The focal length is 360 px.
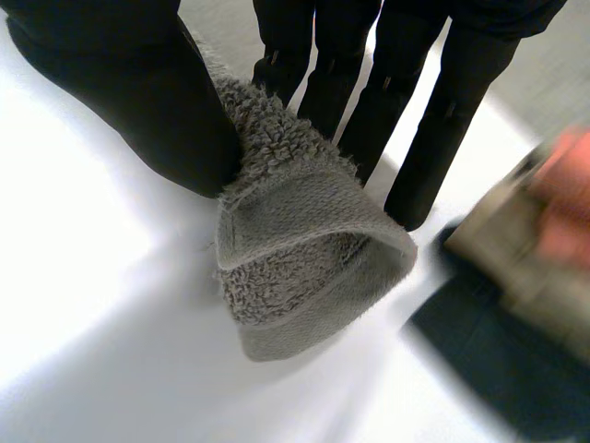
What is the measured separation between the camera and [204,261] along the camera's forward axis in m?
0.20

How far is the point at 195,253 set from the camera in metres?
0.20

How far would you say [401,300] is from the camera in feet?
0.75
